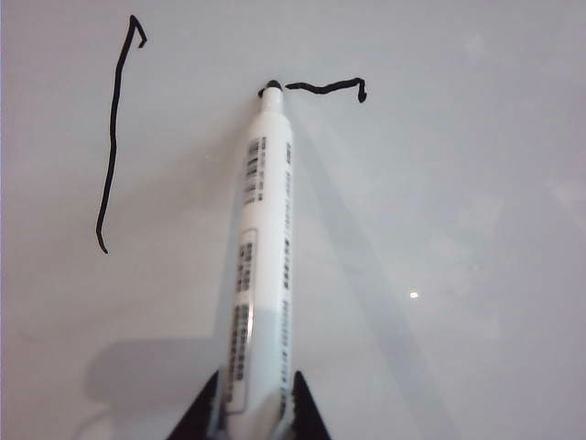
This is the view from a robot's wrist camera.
distance camera the point at [138, 156]
Answer in a sentence.
Answer: From the lens, the point at [138, 156] is about 18.1 cm away.
What is the distance between the camera and the point at [43, 131]? Answer in a sentence.
Answer: The z-distance from the camera to the point at [43, 131] is 19.1 cm.
Going by depth from the camera, is the point at [27, 274] the nearer one relative to the point at [219, 200]? Reply YES or NO.
Answer: NO
From this vantage point, how far off is the point at [224, 184]? Answer in a sentence.
Answer: The camera's distance to the point at [224, 184] comes out to 17.6 cm.
How far off is the point at [235, 82] from whoever took this picture? Answer in a sentence.
Answer: The camera is separated from the point at [235, 82] by 15.8 cm.
How far off is the point at [216, 240] from whoever took this picture? Answer in a sentence.
Answer: The point at [216, 240] appears at a camera distance of 18.6 cm.
